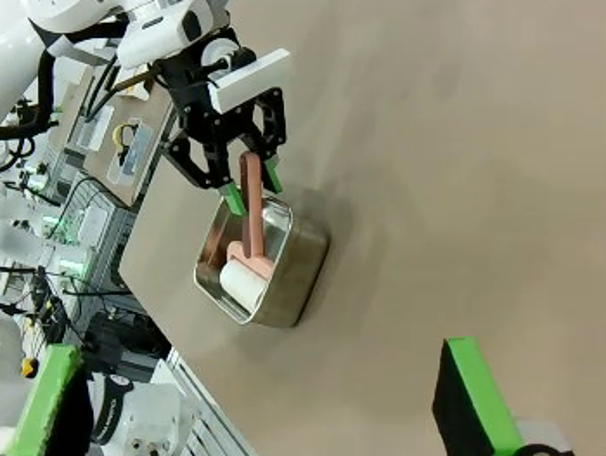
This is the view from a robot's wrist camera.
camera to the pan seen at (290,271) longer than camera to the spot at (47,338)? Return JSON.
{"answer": false}
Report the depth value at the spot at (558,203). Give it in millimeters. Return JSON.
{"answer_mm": 412}
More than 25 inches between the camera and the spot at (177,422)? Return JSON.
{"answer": true}
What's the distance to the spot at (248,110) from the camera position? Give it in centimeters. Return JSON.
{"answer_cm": 58.1}
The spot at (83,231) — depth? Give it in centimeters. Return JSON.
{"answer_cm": 213.3}
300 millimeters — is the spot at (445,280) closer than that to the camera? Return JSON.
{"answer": false}
